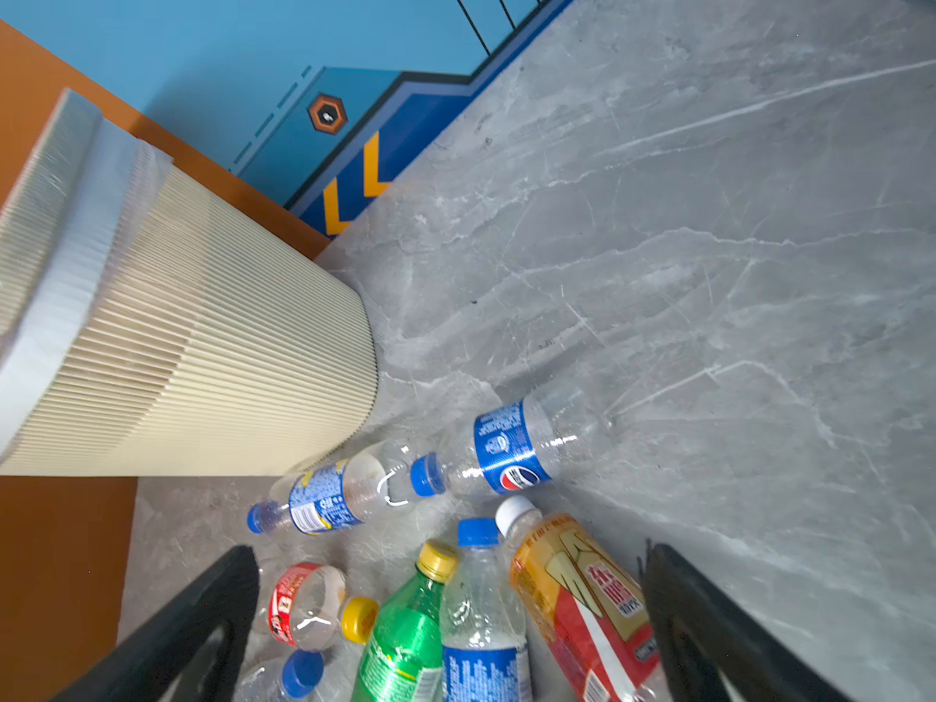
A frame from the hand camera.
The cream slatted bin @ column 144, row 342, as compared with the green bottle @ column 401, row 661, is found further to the left in the image.
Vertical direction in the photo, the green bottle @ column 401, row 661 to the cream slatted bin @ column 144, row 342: up.
